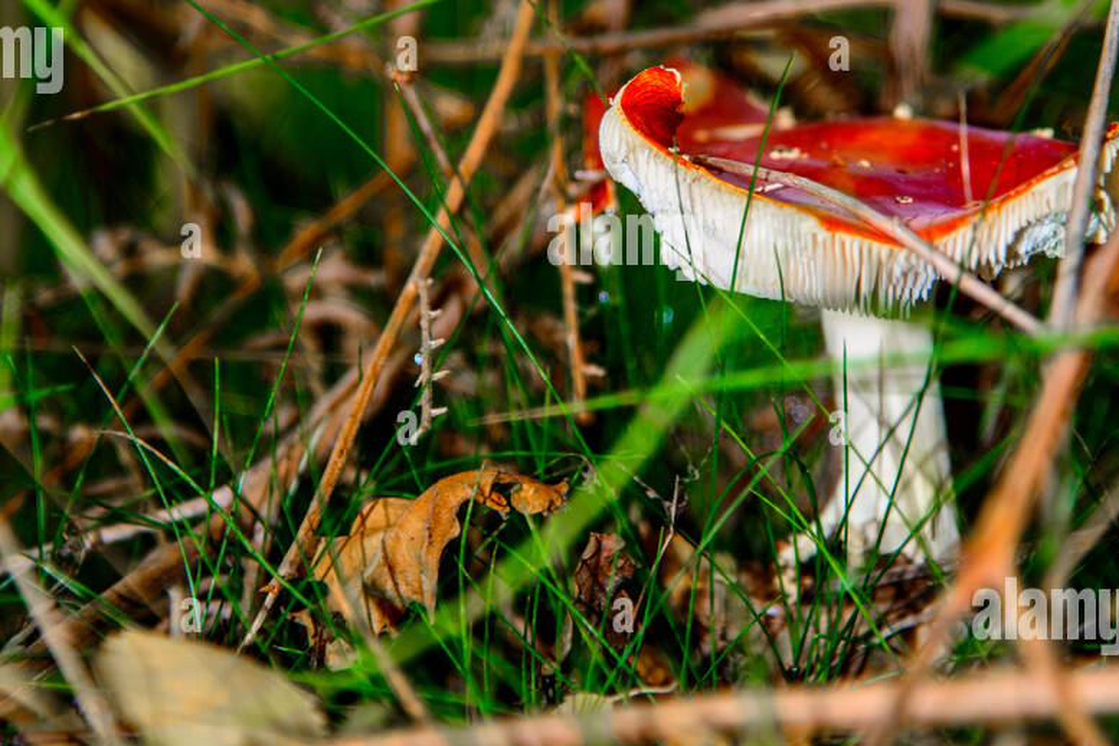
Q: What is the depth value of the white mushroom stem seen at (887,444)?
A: It's 0.283 meters away.
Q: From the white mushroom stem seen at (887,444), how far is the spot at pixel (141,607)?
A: About 0.144 meters.
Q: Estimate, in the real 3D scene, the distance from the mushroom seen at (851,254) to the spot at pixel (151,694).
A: roughly 0.125 meters
